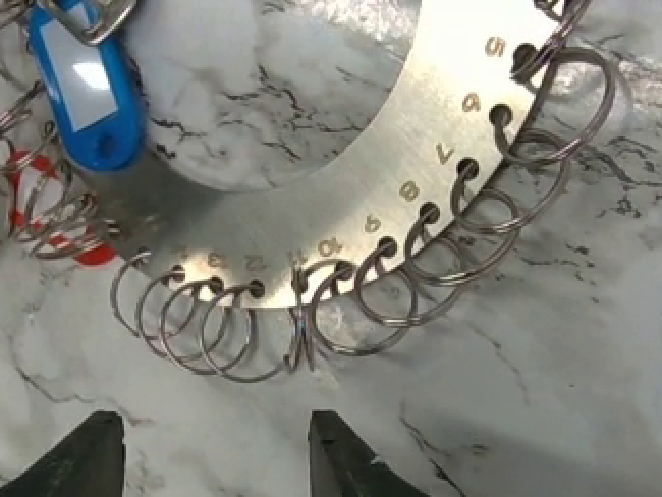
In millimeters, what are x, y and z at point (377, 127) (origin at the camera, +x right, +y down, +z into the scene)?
(9, -25, 172)

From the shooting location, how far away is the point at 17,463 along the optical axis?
0.235 metres

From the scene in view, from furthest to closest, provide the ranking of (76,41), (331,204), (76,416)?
(76,416)
(76,41)
(331,204)

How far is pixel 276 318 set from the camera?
18.8 centimetres

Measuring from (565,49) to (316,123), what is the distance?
0.176 feet

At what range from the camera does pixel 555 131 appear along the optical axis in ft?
0.516

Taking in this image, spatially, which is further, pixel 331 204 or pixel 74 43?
pixel 74 43

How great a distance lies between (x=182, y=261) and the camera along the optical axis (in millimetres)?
197

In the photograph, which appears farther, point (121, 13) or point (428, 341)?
point (121, 13)

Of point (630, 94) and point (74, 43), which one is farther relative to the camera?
point (74, 43)

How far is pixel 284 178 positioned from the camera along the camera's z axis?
0.185m

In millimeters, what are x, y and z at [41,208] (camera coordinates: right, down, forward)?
(-82, -11, 221)

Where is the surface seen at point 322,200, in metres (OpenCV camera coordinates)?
(-0.002, -0.010, 0.178)

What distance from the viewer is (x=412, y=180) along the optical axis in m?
0.168

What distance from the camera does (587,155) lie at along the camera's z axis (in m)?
0.154

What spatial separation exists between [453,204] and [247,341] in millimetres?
61

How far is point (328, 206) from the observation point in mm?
178

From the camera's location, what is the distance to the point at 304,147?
0.599 feet

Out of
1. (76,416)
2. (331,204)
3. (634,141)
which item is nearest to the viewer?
(634,141)

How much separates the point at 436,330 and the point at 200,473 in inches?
2.97

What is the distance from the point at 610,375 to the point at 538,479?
0.083 ft

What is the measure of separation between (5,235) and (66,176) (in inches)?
1.42

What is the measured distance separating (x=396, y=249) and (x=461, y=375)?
29mm
